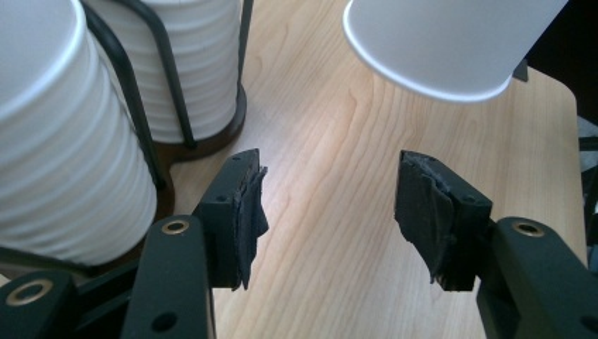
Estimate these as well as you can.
Query: Depth reading at the surface at (83,167)? Roughly is fine.
Result: The camera is 12 centimeters from the surface at (83,167).
Query: So how far away from us is the surface at (388,174) in this picture? Roughly is fine.
Result: Depth: 27 centimeters.
Query: Measured from the camera, is the surface at (167,26) farther than the surface at (234,170)?
Result: Yes
Query: Which of the surface at (411,209) and the surface at (244,75) is at the front, depth-wise?
Result: I'd say the surface at (411,209).
Query: Estimate depth: the surface at (208,68). Roughly is fine.
Result: About 18 centimeters from the camera.
Query: Let me check the distance from the surface at (208,68) to the surface at (83,167). Roughly is fine.
Result: It comes to 9 centimeters.
Query: Any idea how far the surface at (411,209) is from the surface at (388,174)? Roughly is fine.
Result: 17 centimeters
